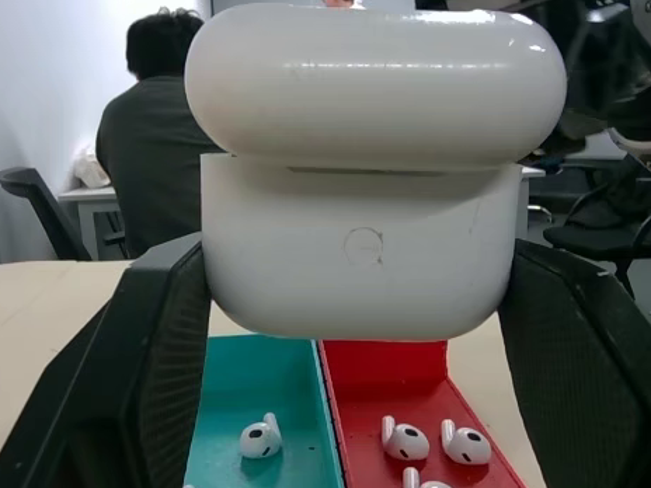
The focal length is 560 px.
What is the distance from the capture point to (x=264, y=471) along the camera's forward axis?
0.905ft

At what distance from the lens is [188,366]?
0.080 meters

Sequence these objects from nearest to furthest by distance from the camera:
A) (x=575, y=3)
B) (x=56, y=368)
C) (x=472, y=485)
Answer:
(x=56, y=368), (x=575, y=3), (x=472, y=485)

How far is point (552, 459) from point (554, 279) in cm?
2.5

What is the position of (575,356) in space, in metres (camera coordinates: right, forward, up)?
(0.032, 0.072, -0.015)

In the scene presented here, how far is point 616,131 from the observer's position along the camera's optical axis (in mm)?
292

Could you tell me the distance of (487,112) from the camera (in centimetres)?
7.3

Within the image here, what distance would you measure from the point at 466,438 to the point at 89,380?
248mm

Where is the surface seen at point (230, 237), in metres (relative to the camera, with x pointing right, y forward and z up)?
(-0.015, 0.087, 0.001)

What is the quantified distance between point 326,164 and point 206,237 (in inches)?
0.97

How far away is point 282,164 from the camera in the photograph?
0.082 meters

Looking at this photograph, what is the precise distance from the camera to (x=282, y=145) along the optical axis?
3.02 inches

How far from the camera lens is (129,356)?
6.5 centimetres

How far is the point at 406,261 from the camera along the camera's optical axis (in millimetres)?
86

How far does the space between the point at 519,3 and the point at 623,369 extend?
0.145 meters

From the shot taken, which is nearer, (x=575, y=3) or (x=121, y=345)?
(x=121, y=345)

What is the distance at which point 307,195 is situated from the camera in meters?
0.085

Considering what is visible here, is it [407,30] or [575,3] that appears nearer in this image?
[407,30]

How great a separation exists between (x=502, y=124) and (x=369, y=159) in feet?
0.061

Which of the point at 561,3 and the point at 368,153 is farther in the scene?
the point at 561,3

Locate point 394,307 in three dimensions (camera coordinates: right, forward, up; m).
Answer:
(0.011, 0.088, -0.010)

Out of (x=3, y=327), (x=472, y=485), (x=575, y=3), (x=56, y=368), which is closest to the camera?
(x=56, y=368)

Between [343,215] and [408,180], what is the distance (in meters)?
0.011
